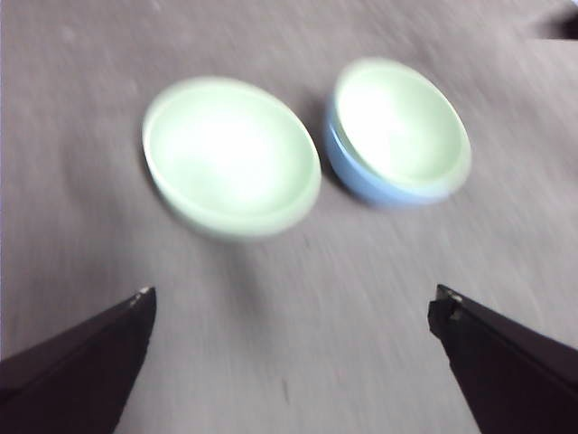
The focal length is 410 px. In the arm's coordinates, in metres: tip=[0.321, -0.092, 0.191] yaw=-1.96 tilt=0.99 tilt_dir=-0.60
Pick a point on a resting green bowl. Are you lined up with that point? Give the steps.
Resting green bowl: pixel (231, 155)
Where the gripper would land, going straight down: (215, 403)
Offset right in the image ≈ -0.010 m (as if seen from straight overhead; perspective puts the point's pixel right of the landing spot)
Offset up in the image ≈ 0.203 m
Image right, in the arm's axes = (cos(yaw), sin(yaw)) = (cos(-1.96), sin(-1.96)) = (-0.379, -0.925)
Image up, in the arm's axes = (-sin(yaw), cos(yaw)) = (0.925, -0.379)
Move = offset right × image right + offset up × image up = -0.010 × (-0.379, -0.925) + 0.203 × (0.925, -0.379) = (0.192, -0.068) m
Goal = tip + move = (0.321, -0.092) + (0.192, -0.068) = (0.513, -0.160) m
Distance to move = √(0.192² + (-0.068)²) = 0.204 m
Lined up (within 0.02 m)? 0.204 ≥ 0.02, so no
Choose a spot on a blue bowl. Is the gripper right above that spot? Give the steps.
Blue bowl: pixel (372, 189)
Where the gripper would land, going straight down: (215, 403)
Offset right in the image ≈ 0.115 m
Offset up in the image ≈ 0.175 m
Image right, in the arm's axes = (cos(yaw), sin(yaw)) = (cos(-1.96), sin(-1.96)) = (-0.379, -0.925)
Image up, in the arm's axes = (-sin(yaw), cos(yaw)) = (0.925, -0.379)
Move = offset right × image right + offset up × image up = 0.115 × (-0.379, -0.925) + 0.175 × (0.925, -0.379) = (0.118, -0.173) m
Goal = tip + move = (0.321, -0.092) + (0.118, -0.173) = (0.439, -0.265) m
Distance to move = √(0.118² + (-0.173)²) = 0.209 m
Lined up (within 0.02 m)? 0.209 ≥ 0.02, so no
